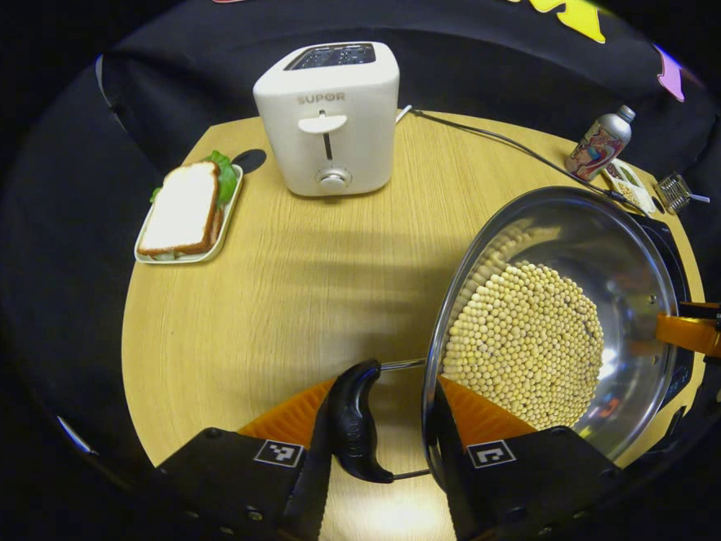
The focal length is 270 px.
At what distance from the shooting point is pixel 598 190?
0.28 meters

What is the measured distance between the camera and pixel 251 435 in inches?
3.02

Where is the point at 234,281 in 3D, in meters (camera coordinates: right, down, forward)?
(-0.134, 0.013, 0.255)

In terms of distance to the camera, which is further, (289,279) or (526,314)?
(289,279)

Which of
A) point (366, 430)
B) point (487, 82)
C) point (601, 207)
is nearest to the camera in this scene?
point (366, 430)

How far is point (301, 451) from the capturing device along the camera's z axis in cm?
6.7

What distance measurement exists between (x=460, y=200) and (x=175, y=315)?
36.6cm

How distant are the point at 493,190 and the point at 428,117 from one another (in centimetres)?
19.3

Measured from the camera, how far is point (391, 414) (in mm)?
196

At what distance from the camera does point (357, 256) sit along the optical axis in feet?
0.85

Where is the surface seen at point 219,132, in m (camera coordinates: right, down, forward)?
(-0.274, -0.286, 0.372)

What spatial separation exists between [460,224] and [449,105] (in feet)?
0.92

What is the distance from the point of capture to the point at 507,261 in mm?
182

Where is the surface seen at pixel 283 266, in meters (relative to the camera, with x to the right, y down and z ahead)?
(-0.079, -0.004, 0.259)

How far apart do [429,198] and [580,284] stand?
196 millimetres

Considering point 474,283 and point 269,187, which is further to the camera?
point 269,187

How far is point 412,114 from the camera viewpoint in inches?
14.12

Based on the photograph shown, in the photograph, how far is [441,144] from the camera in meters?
0.32

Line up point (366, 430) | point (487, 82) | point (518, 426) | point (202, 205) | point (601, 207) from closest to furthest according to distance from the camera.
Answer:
point (518, 426) → point (366, 430) → point (601, 207) → point (202, 205) → point (487, 82)

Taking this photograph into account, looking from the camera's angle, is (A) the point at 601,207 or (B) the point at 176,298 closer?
(A) the point at 601,207

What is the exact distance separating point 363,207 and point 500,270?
0.17m

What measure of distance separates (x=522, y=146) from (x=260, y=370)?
49.3 cm

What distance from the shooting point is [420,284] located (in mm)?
244
